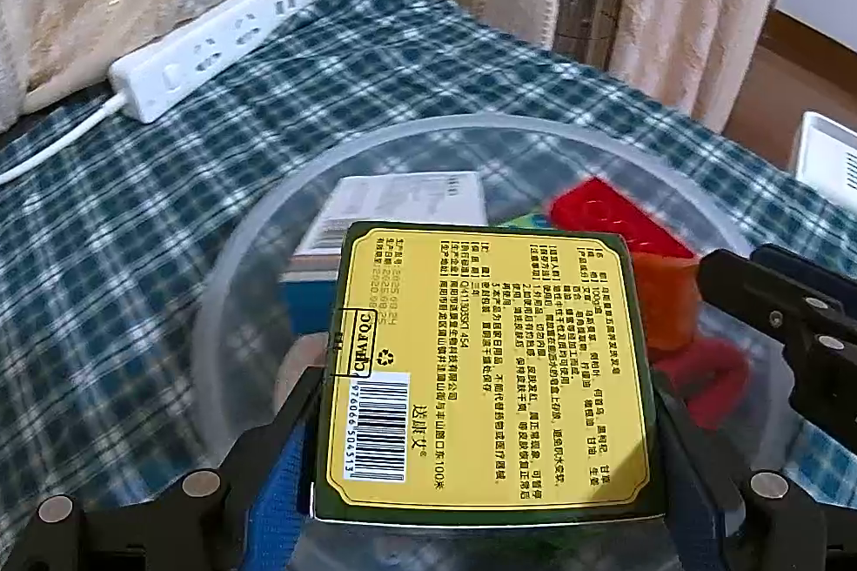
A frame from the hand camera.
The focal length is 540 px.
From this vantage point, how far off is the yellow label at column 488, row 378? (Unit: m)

0.099 meters

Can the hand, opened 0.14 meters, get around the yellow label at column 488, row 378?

yes

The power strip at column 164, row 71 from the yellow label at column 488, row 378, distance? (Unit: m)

0.333 meters

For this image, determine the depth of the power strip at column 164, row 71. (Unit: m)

0.308 meters

